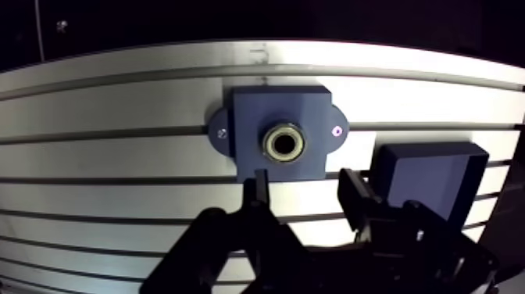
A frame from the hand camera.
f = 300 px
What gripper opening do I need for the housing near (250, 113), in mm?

78 mm

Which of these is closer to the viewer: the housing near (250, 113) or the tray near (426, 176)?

the housing

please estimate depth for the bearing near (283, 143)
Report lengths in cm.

23.2 cm

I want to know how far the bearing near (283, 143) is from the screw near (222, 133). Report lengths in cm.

5.1 cm

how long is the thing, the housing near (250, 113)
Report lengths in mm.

119 mm

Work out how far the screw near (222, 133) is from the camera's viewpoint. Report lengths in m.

0.245 m

